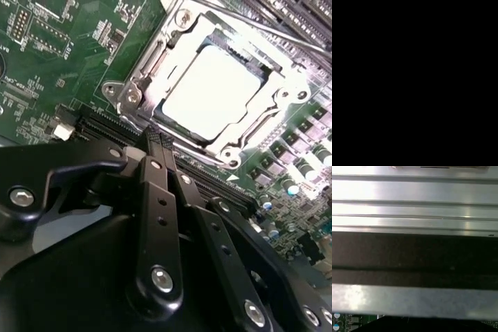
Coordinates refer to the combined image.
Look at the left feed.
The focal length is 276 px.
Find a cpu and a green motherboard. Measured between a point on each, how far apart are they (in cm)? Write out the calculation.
Cpu: pixel (211, 93), depth ~ 14.7 cm
Green motherboard: pixel (51, 41), depth ~ 14.1 cm
Offset across the image ~ 8.8 cm
Depth offset = 14.7 - 14.1 = 0.6 cm
Straight-line distance = sqrt(offset across the image**2 + depth offset**2) = sqrt(8.8**2 + 0.6**2) = 8.8 cm
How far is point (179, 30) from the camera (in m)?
0.133
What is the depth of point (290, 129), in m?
0.168
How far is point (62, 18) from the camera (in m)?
0.135
